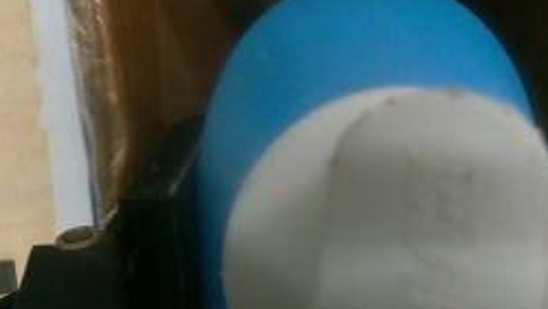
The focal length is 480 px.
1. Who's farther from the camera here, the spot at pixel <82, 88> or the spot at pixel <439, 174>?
The spot at pixel <82, 88>.
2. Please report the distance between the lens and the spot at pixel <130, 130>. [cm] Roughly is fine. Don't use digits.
Eight centimetres.
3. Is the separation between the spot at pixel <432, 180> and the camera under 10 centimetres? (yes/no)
Yes.
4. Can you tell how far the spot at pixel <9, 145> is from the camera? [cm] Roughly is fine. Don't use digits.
Twenty-nine centimetres.
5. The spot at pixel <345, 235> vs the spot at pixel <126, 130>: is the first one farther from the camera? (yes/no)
No.
